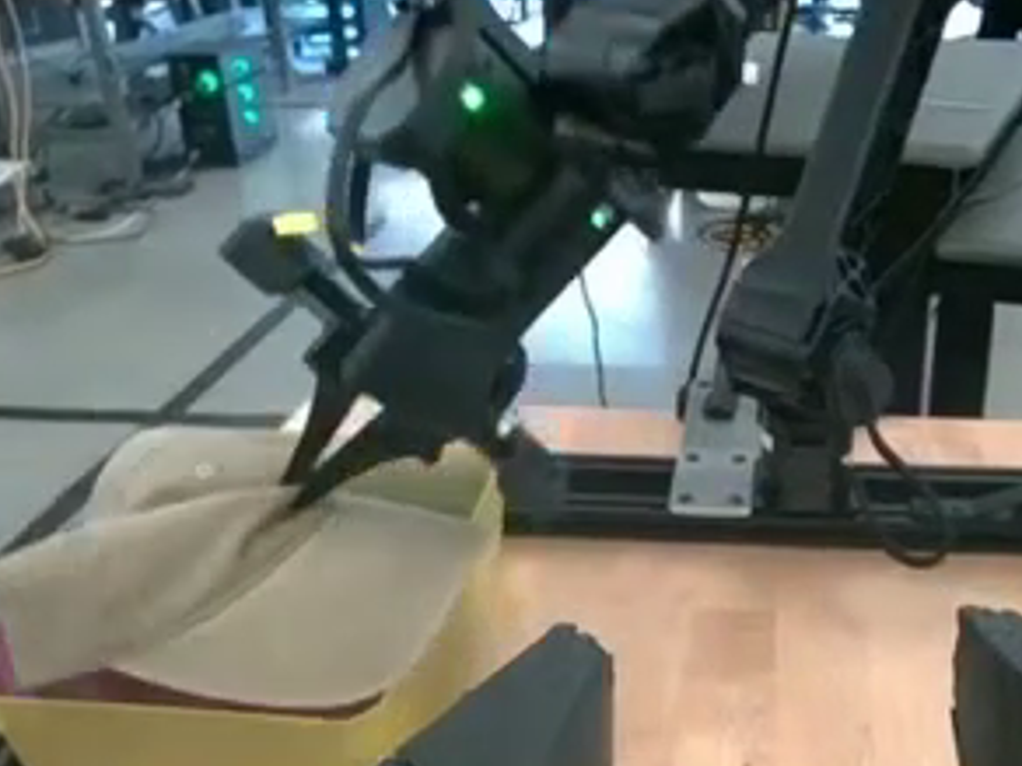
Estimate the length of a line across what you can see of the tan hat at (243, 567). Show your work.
Physical size ≈ 19.2 cm
Edge pixels: (20, 552), (464, 583)
Size in the image = √((464 - 20)² + (583 - 552)²) = 445 px
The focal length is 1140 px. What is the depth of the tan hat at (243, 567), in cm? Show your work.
Depth = focal length × physical size / size in the image = 1140 × 19.2 / 445 = 49.2 cm
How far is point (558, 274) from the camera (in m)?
0.49
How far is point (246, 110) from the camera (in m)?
5.00
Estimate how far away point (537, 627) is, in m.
0.63
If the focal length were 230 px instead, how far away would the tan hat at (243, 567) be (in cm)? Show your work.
Depth = focal length × physical size / size in the image = 230 × 19.2 / 445 = 9.9 cm
